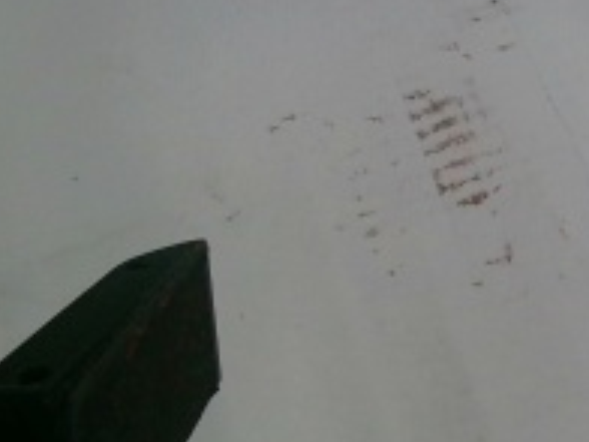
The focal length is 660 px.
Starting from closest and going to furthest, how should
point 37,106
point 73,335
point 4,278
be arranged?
1. point 73,335
2. point 4,278
3. point 37,106

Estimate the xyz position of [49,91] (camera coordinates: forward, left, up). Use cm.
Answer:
(36.9, 12.3, 6.7)

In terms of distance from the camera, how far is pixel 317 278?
0.32m

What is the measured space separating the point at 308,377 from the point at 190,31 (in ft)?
0.65

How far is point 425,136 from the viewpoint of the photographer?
1.104ft

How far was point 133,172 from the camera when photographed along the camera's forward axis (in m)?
0.35

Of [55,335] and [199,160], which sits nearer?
[55,335]

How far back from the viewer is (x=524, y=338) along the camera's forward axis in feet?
0.96

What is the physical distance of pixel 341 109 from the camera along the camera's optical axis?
34.7 centimetres

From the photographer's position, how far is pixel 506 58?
13.74 inches

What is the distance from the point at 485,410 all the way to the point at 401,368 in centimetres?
4.3

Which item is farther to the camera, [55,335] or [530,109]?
[530,109]

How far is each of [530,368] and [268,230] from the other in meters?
0.14

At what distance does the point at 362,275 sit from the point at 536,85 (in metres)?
0.14

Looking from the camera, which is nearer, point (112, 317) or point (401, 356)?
point (112, 317)

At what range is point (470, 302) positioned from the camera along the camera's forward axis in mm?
302

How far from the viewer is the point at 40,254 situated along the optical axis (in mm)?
335

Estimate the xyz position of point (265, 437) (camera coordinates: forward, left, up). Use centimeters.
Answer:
(29.1, 1.1, -9.5)

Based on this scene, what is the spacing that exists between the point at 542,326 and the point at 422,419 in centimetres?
7.2

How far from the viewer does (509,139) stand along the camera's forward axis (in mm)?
331

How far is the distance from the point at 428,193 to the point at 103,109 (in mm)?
172

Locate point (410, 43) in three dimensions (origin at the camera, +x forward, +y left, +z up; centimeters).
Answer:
(35.8, -6.5, 9.8)

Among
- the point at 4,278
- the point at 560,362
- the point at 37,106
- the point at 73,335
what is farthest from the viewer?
the point at 37,106
